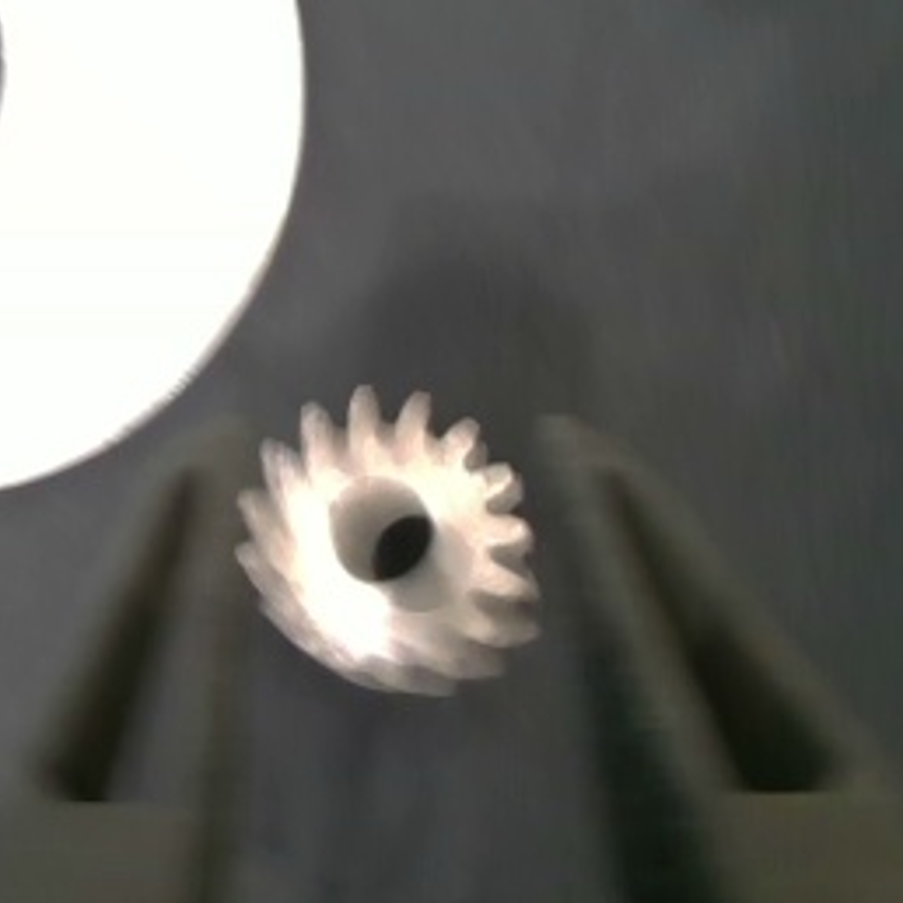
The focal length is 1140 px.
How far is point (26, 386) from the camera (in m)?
0.20
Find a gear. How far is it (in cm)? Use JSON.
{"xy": [397, 624], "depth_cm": 13.4}
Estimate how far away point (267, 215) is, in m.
0.19
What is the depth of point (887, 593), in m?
0.18
